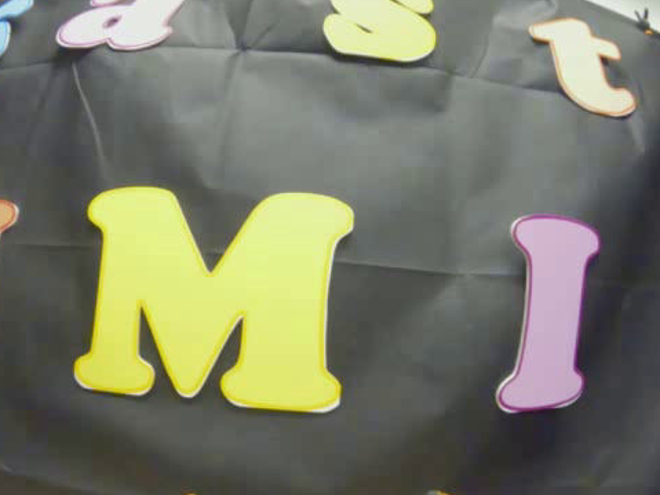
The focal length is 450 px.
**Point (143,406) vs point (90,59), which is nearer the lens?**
point (143,406)

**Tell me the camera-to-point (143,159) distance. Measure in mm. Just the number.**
559

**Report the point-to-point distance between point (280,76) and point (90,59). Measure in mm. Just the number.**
330

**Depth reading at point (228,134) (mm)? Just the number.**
571

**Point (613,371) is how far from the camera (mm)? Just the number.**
566

